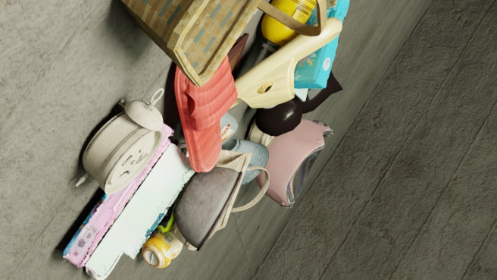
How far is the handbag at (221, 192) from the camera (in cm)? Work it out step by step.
Endpoints: (183, 242), (263, 166)
True size ≈ 20.3 cm
Apparent size = √((263 − 183)² + (242 − 166)²) = 110 px
Focal length ≈ 700 px
Distance from the camera = focal length × true size / apparent size = 700 × 20.3 / 110 = 129.2 cm
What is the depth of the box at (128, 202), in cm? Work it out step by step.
Endpoints: (171, 129), (73, 265)
True size ≈ 24.4 cm
Apparent size = √((171 − 73)² + (265 − 129)²) = 168 px
Distance from the camera = focal length × true size / apparent size = 700 × 24.4 / 168 = 101.7 cm
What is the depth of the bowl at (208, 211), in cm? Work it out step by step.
Endpoints: (234, 169), (184, 240)
True size ≈ 13.8 cm
Apparent size = √((234 − 184)² + (240 − 169)²) = 87 px
Distance from the camera = focal length × true size / apparent size = 700 × 13.8 / 87 = 111.0 cm
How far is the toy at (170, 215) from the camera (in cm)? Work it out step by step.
Endpoints: (184, 188), (158, 231)
True size ≈ 9.3 cm
Apparent size = √((184 − 158)² + (231 − 188)²) = 50 px
Distance from the camera = focal length × true size / apparent size = 700 × 9.3 / 50 = 130.2 cm
